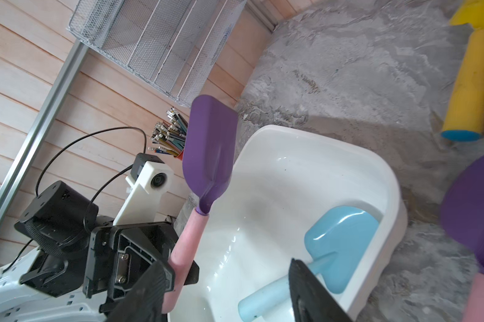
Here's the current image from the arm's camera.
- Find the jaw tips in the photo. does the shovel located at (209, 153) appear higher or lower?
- In the photo, the shovel located at (209, 153) appears higher than the jaw tips.
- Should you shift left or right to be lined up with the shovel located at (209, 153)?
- Left, no doubt.
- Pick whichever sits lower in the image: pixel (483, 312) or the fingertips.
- Pixel (483, 312) is lower in the image.
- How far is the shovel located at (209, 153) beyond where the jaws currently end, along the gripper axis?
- About 9.9 cm along the axis.
